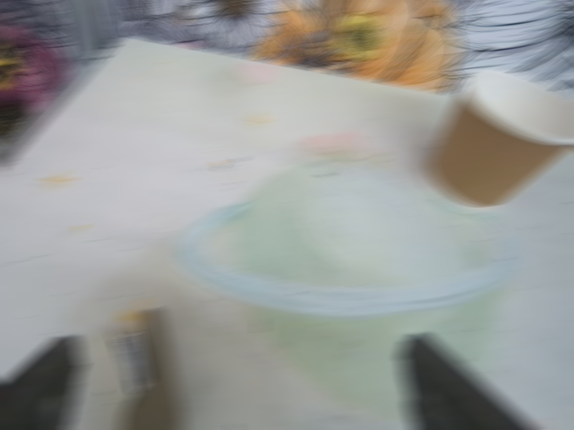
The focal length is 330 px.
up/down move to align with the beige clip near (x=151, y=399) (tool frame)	0.080m down.
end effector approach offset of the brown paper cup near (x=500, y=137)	0.159m.
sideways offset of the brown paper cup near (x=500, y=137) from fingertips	0.188m to the right.
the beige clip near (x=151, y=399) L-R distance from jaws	0.043m to the left.
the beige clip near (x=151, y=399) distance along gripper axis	0.037m.
